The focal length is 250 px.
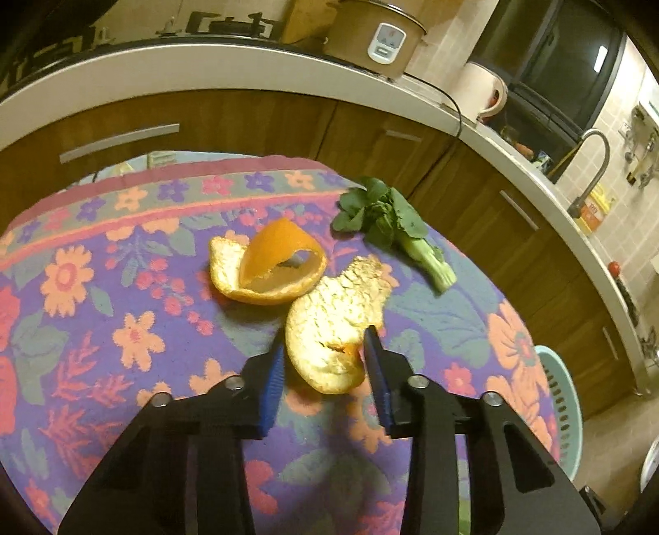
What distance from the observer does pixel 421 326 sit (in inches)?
6.49

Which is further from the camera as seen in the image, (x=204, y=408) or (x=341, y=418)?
(x=341, y=418)

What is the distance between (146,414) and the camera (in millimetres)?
55

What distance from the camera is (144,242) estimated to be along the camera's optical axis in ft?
0.44

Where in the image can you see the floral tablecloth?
(103,268)

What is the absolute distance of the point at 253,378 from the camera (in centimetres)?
8.1

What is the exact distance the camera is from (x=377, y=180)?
18.9cm

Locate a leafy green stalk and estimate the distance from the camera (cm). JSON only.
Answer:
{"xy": [395, 226], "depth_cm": 18.2}

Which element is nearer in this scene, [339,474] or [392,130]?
[339,474]

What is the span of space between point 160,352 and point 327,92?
0.35 m

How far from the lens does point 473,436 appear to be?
0.06m

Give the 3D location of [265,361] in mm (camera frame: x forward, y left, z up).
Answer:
(92, 25, -34)

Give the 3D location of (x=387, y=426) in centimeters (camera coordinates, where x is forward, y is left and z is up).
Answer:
(6.8, -1.8, -4.8)

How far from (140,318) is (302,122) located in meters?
0.32

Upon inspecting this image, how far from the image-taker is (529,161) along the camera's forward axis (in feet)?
2.68

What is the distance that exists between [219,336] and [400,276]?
0.13m

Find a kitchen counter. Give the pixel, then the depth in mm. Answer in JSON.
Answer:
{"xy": [246, 69], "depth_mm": 196}

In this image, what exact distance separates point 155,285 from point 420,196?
2.469 feet

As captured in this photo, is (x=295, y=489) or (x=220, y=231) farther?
(x=220, y=231)

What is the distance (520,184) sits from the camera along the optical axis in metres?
0.48
